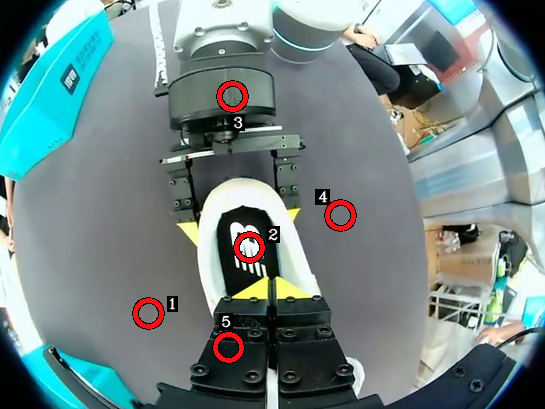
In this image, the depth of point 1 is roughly 0.174 m.
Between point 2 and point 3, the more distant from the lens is point 2.
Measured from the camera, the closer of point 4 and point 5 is point 5.
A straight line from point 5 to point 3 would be 0.110 m long.
